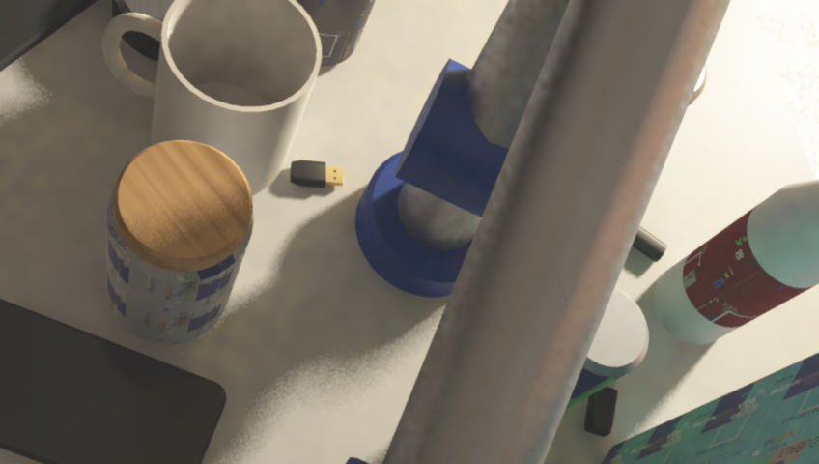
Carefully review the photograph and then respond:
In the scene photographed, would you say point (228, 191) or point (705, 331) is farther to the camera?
point (705, 331)

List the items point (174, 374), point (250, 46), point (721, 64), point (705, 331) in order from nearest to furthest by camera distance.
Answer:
1. point (174, 374)
2. point (250, 46)
3. point (705, 331)
4. point (721, 64)

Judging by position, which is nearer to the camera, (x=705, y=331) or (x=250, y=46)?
(x=250, y=46)

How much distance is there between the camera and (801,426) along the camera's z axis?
0.416 meters

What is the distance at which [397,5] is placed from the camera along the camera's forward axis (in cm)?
74.0

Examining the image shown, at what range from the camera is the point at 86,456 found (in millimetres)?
541

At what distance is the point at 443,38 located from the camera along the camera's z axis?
29.11 inches

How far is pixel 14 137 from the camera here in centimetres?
61.2

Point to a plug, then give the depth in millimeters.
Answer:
[601,411], 636 millimeters

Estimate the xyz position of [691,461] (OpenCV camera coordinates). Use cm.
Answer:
(14.3, 11.6, 49.7)

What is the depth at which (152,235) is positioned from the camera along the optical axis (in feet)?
1.558

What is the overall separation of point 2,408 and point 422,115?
283mm

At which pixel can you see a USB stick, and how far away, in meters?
(315, 174), 0.651 meters

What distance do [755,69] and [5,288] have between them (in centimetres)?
60.4

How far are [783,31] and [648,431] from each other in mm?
1396

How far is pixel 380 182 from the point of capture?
0.633 meters

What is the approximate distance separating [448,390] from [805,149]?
4.933 ft

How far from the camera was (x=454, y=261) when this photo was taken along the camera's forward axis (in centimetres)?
62.5

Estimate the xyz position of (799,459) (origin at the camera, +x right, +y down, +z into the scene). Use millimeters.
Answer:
(157, 92, 396)
